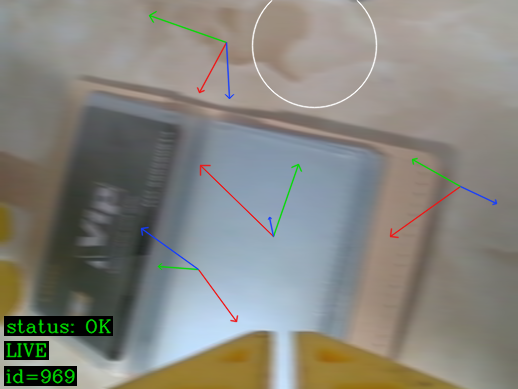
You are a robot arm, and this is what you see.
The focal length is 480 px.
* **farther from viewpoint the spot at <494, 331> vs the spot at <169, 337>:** the spot at <169, 337>
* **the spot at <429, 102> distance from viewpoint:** 5 inches
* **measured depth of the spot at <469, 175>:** 5 inches
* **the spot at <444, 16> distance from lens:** 5 inches
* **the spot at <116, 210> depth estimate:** 7 inches
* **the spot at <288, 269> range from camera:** 6 inches
